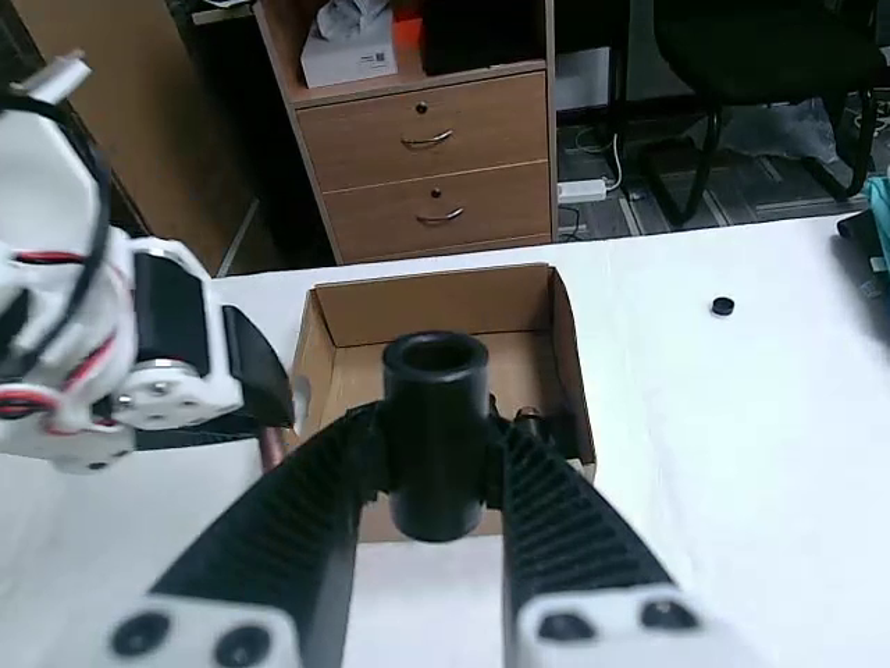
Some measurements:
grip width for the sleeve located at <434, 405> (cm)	2.3
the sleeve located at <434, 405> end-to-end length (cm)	4.7
